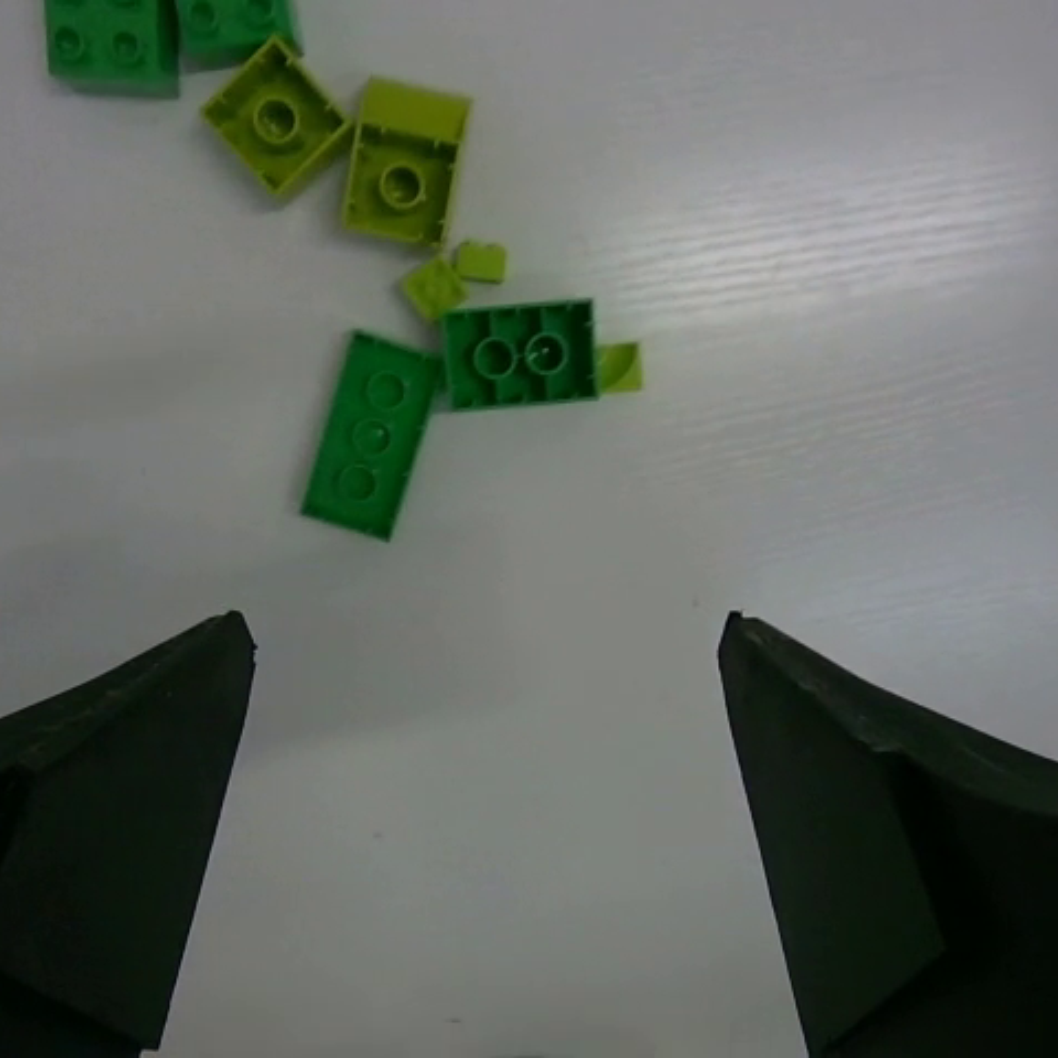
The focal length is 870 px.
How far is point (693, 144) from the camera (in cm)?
27.7
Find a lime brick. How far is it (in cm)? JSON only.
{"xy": [406, 162], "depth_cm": 25.6}
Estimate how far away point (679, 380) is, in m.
0.29
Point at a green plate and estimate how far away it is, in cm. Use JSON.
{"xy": [371, 433], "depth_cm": 28.4}
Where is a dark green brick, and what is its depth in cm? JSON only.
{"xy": [519, 355], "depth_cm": 27.3}
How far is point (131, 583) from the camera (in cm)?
29.8
